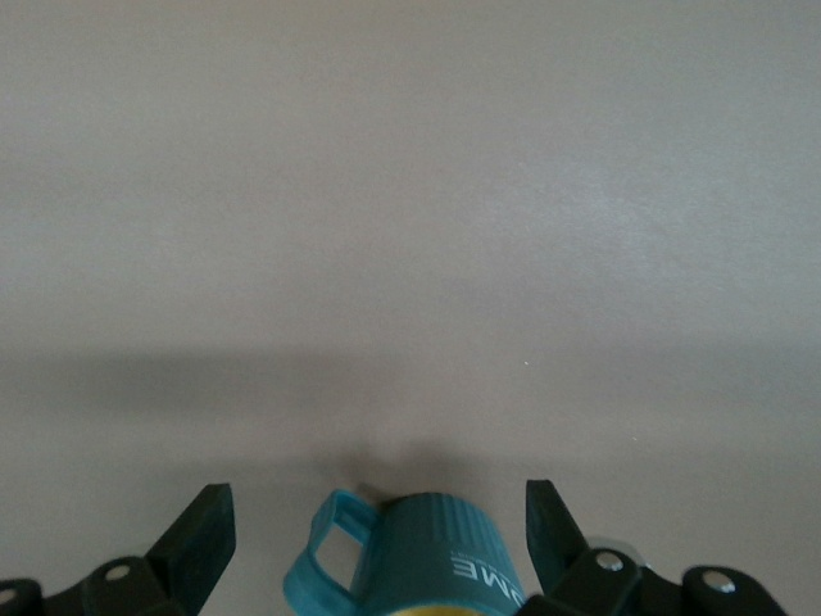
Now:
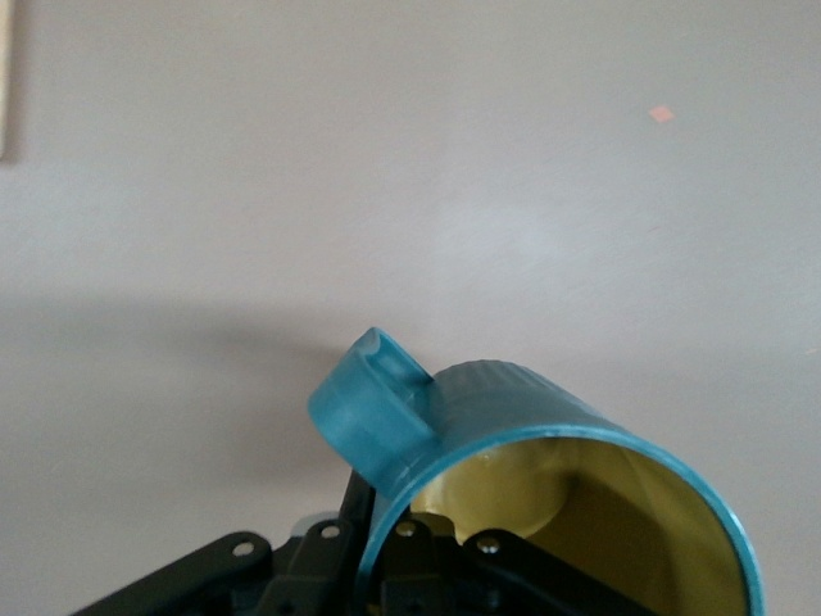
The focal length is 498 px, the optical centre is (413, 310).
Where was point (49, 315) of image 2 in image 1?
[524, 161]
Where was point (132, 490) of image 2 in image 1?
[638, 377]
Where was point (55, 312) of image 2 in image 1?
[532, 157]
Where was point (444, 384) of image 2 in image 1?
moved
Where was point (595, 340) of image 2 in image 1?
out of view
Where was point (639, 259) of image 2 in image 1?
out of view
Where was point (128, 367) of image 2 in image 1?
[625, 219]
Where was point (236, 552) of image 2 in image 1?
on the gripper
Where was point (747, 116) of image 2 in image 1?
out of view
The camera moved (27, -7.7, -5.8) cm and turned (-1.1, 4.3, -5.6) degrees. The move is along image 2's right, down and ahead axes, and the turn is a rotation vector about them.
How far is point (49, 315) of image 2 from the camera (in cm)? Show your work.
In image 1: (524, 161)
Lens distortion: small
Corrected for the turn = (524, 161) rotated by (1.1, -4.3, 5.6) degrees = (500, 162)
Disparity in x = 500 - 49 = 451 px
Pixels from centre = 500 - 413 = 87 px
Depth = (focal length * move right - pixels from centre * move ahead) / disparity = (498 * 27 - 87 * (-5.8)) / 451 = (13446 - (-504.6)) / 451 = 13950.6 / 451 = 30.9 cm
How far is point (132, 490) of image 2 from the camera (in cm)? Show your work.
In image 1: (638, 377)
Lens distortion: small
Corrected for the turn = (638, 377) rotated by (1.1, -4.3, 5.6) degrees = (587, 385)
Disparity in x = 587 - 132 = 455 px
Pixels from centre = 587 - 413 = 174 px
Depth = (focal length * move right - pixels from centre * move ahead) / disparity = (498 * 27 - 174 * (-5.8)) / 455 = (13446 - (-1009.2)) / 455 = 14455.2 / 455 = 31.8 cm
